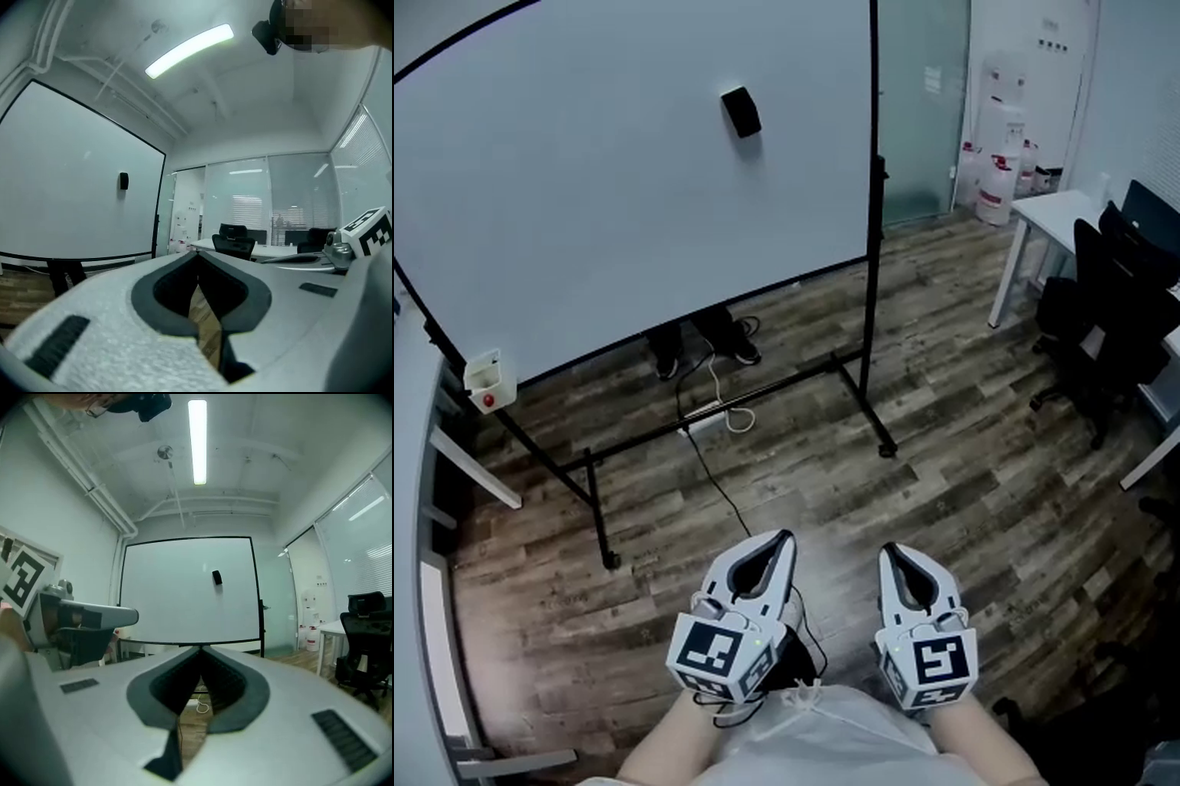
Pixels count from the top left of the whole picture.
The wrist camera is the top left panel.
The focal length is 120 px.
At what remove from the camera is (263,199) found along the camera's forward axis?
1.837 metres

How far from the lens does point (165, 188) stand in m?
2.755

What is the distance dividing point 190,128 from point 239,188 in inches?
82.82

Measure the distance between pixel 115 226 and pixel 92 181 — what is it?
301 millimetres

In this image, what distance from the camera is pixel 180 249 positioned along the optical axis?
253.9cm

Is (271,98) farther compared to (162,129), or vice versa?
(162,129)

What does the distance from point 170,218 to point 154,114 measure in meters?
2.553

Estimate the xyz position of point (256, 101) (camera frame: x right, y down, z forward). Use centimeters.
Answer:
(128.3, -200.4, 186.8)

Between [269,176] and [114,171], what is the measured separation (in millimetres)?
2191

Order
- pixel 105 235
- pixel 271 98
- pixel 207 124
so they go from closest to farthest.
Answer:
1. pixel 105 235
2. pixel 271 98
3. pixel 207 124

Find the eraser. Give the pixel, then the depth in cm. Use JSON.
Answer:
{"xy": [124, 181], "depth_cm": 66.0}

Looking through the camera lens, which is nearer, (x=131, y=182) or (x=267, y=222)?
(x=131, y=182)

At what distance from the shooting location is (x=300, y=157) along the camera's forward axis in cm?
158.7

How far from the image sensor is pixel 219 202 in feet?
7.345

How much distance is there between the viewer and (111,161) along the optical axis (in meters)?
0.602

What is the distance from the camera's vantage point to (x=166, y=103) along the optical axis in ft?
6.885

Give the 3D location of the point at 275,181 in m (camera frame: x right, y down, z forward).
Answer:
(1.380, -0.261, 1.777)

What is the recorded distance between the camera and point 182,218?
2.640 meters
